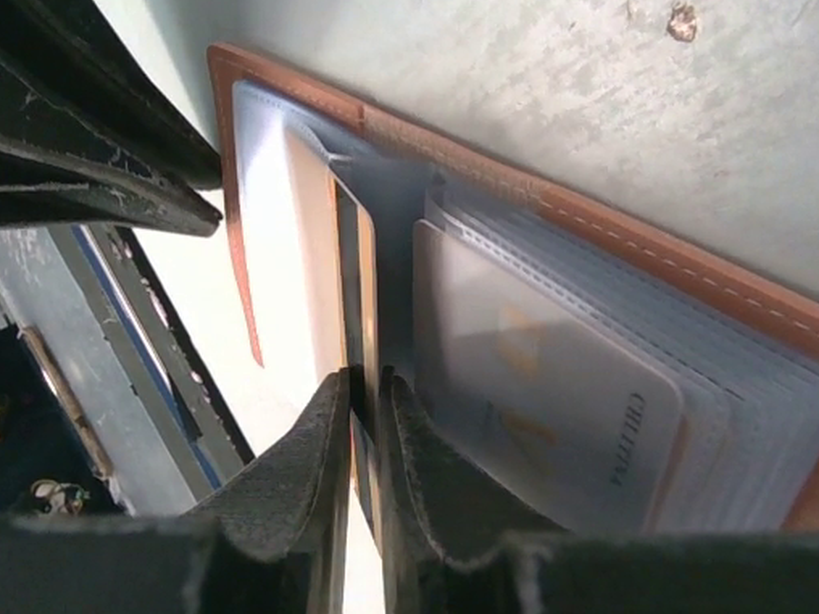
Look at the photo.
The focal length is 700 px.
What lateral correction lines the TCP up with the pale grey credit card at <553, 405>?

29 mm right or so.

